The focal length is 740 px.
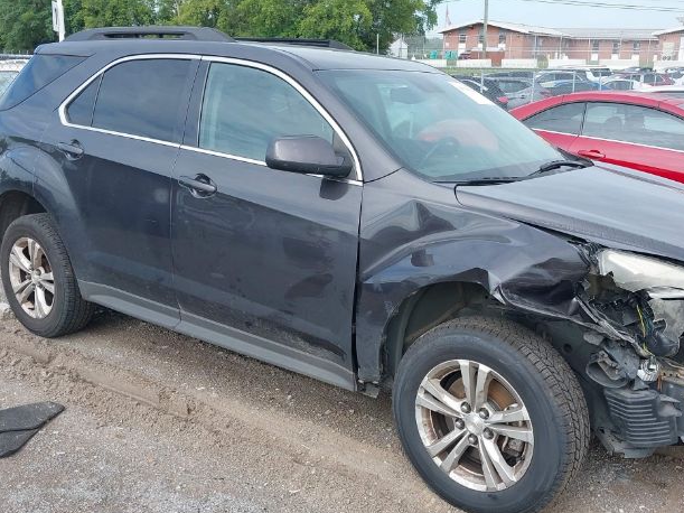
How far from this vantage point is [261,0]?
49094mm

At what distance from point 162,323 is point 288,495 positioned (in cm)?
134

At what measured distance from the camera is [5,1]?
64.4 meters

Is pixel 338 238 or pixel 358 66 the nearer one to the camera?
pixel 338 238

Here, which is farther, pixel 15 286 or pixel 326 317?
pixel 15 286

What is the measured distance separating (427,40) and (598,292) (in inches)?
1924

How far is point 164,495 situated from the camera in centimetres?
323

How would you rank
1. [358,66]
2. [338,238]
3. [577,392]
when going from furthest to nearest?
[358,66], [338,238], [577,392]

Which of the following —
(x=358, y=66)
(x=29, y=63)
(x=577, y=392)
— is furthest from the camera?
(x=29, y=63)

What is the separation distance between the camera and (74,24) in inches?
2325

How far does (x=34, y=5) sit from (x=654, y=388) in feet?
229

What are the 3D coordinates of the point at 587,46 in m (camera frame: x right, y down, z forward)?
(23.56, -20.19, 70.14)

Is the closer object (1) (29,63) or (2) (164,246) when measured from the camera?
(2) (164,246)

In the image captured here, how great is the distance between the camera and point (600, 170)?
392cm

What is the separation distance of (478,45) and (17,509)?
256ft

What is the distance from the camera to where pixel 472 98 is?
429cm

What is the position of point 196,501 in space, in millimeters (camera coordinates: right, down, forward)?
(-611, 1031, 3196)

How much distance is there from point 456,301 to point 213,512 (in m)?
1.34

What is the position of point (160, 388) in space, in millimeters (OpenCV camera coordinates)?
(-1011, 734, 4237)

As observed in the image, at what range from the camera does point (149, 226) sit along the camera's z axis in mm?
3967

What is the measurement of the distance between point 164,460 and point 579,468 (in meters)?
1.87

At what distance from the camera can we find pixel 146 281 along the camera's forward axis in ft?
13.4

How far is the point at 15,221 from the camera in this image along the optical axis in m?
4.80
